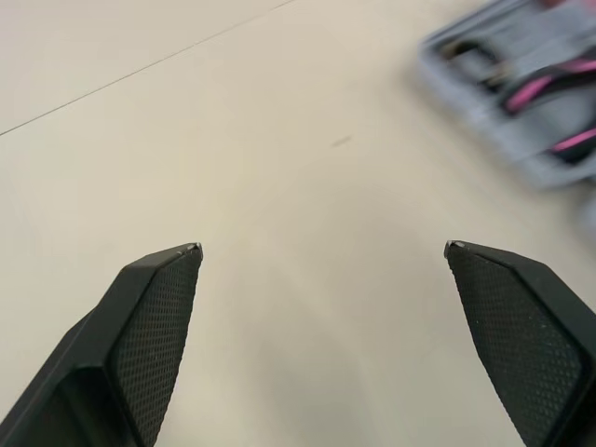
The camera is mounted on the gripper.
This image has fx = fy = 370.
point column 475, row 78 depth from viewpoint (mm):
216
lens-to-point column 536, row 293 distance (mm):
67
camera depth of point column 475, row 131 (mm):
209
